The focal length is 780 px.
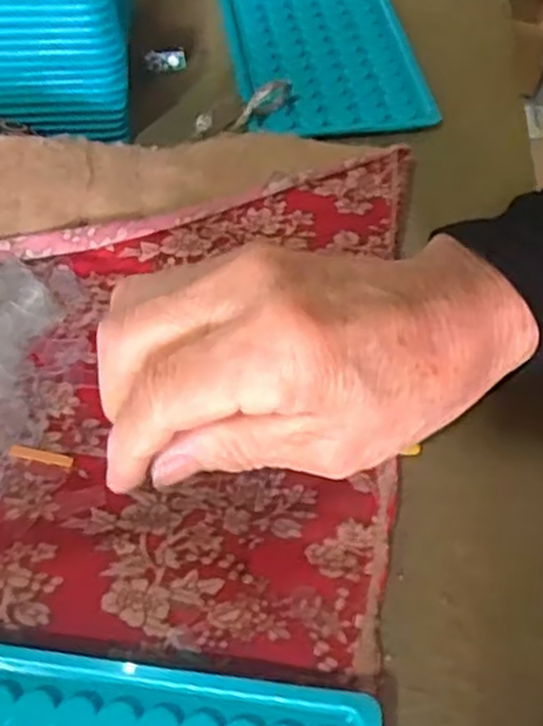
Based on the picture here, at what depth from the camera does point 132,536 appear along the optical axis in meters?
0.26

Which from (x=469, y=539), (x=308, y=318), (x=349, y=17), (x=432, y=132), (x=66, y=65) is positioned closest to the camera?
(x=308, y=318)

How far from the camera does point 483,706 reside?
9.73 inches

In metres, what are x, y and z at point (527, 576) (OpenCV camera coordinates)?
(0.085, 0.071, 0.270)

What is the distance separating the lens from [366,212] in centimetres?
33.5

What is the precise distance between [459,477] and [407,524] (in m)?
0.03

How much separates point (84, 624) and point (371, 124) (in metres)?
0.27

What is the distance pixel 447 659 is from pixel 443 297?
114mm

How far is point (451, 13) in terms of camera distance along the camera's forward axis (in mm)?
444

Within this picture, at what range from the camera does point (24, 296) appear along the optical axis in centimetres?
30.8

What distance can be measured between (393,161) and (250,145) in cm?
6.4

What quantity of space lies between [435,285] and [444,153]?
0.560 ft

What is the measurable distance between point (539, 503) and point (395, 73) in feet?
0.78

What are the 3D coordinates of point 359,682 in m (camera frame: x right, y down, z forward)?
(0.026, 0.095, 0.241)

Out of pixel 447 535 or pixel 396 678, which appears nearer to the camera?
pixel 396 678

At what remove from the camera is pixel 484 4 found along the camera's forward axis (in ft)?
1.49

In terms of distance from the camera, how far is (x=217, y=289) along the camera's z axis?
0.22 m

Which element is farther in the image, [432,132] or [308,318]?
[432,132]

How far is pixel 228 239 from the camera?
328mm

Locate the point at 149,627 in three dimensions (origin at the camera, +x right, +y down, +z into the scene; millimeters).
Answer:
(-38, 81, 246)

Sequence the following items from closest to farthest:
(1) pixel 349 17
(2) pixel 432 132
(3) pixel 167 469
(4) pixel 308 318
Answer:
(4) pixel 308 318
(3) pixel 167 469
(2) pixel 432 132
(1) pixel 349 17

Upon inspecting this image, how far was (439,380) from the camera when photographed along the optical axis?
226 mm

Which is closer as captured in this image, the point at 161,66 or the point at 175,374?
the point at 175,374
